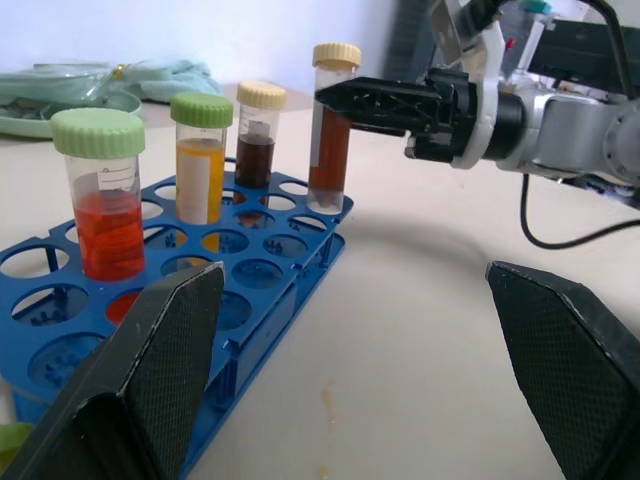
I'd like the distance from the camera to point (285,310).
approx. 22.1 cm
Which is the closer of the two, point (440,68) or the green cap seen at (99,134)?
the green cap seen at (99,134)
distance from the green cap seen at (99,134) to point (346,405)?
approx. 16.7 cm
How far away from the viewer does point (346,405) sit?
approx. 19.9 cm
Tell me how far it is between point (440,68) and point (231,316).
approx. 21.1 cm
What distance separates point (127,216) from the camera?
approx. 18.0 cm
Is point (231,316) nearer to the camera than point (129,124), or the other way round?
point (129,124)
